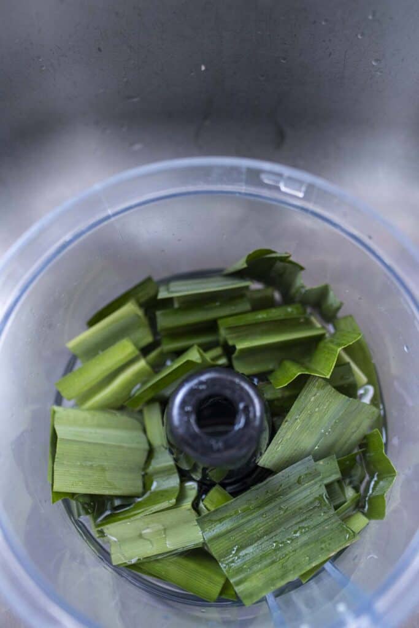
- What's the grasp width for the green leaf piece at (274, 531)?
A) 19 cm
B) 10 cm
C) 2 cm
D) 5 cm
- D
